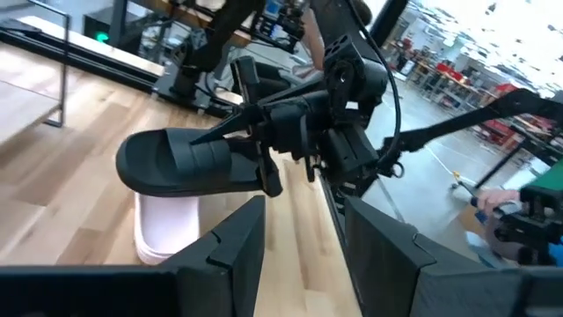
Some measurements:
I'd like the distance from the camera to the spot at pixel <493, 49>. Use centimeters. roughly 421.6 centimetres
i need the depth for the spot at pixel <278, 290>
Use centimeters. roughly 40.4 centimetres
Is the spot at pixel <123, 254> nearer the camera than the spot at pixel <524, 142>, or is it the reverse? the spot at pixel <123, 254>
